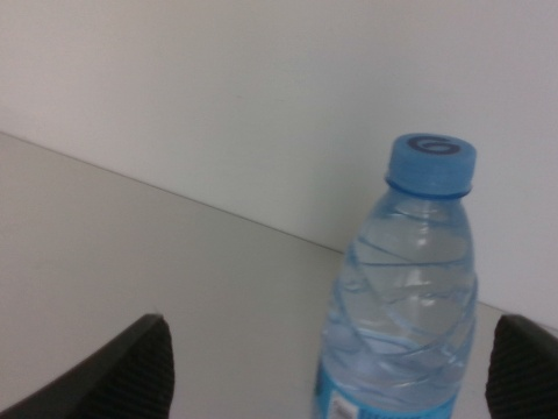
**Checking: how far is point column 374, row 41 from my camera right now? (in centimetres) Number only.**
33.1

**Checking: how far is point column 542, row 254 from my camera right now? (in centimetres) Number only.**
32.9

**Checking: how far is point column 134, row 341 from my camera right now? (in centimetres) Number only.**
10.0

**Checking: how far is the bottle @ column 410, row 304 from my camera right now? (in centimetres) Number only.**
20.0

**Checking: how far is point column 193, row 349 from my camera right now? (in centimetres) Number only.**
32.0

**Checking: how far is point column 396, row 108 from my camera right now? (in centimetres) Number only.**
34.2

